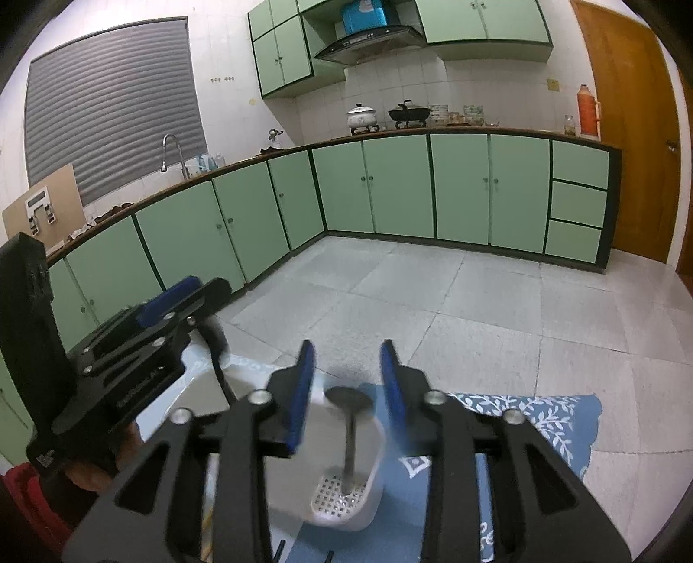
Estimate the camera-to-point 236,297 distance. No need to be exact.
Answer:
Seen from the camera, point 236,297 lies at a depth of 5 feet.
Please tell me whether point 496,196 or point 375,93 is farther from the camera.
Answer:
As for point 496,196 and point 375,93, the farther away is point 375,93.
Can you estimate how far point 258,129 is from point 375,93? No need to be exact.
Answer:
Straight-line distance, point 375,93 to point 258,129: 4 feet.
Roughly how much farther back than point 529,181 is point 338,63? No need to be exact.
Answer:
The difference in camera distance, point 338,63 minus point 529,181, is 2 feet.
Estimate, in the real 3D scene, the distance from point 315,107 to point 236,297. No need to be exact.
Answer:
Point 315,107 and point 236,297 sit about 6 feet from each other.
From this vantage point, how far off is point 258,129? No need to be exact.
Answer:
The camera is separated from point 258,129 by 7 feet.
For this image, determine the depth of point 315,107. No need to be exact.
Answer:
Point 315,107 appears at a camera distance of 7 feet.
